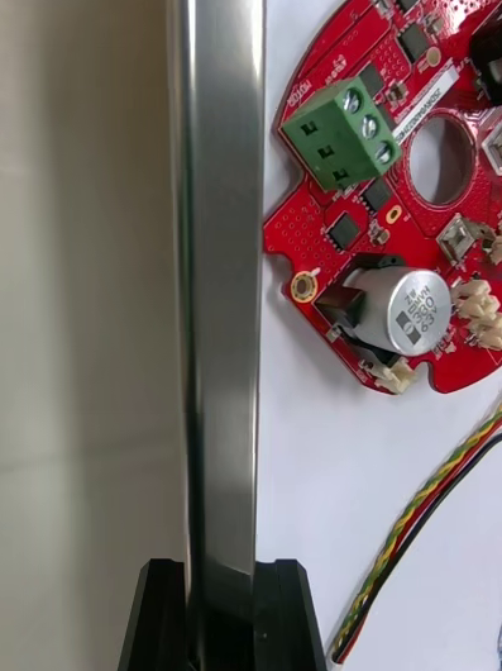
From the camera's point of view, which is nearer: the spot at x=361, y=564 or the spot at x=20, y=328?

the spot at x=20, y=328

From the camera's point of view, which is nearer: the spot at x=5, y=209 or the spot at x=383, y=404?

the spot at x=5, y=209

From the camera's point of view, which is nearer: the spot at x=38, y=627 or the spot at x=421, y=594?

the spot at x=38, y=627

For the log: distance between the spot at x=5, y=209 and the spot at x=20, y=328?

~2.7 centimetres

